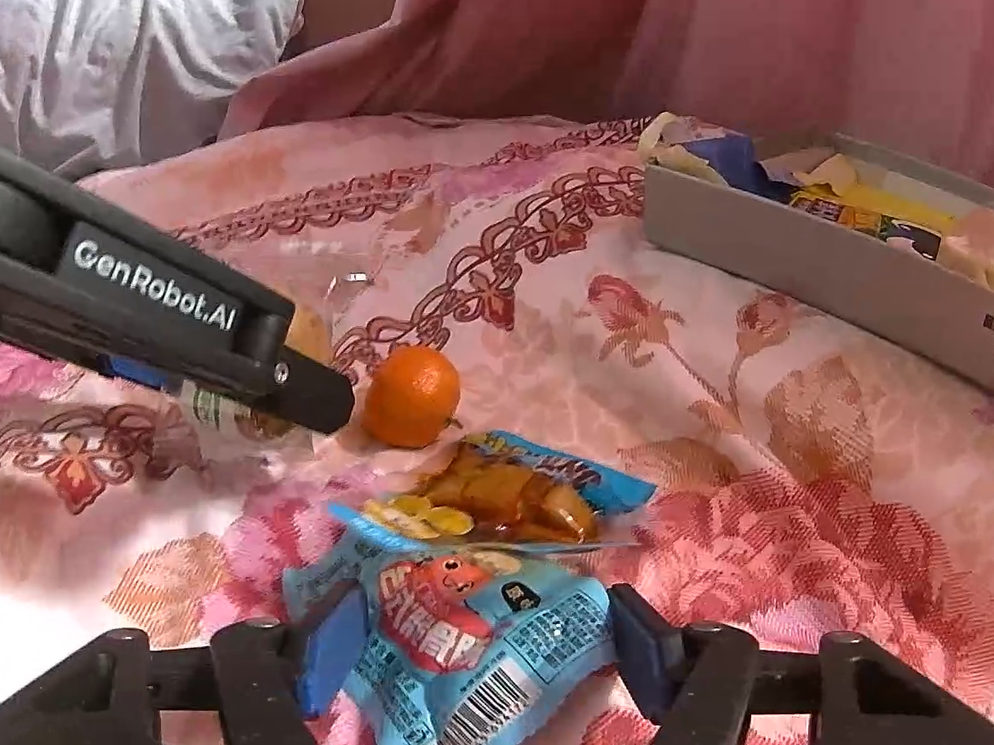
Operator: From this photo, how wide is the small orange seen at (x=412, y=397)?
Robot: That'd be about 3.1 cm.
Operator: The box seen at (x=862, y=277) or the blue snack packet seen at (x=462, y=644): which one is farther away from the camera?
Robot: Looks like the box.
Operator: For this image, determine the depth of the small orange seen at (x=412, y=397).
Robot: I'd estimate 21.4 cm.
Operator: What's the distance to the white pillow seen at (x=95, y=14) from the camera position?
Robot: 39.6 cm, roughly.
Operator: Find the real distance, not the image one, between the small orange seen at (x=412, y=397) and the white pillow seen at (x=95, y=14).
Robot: That's roughly 53.4 cm.
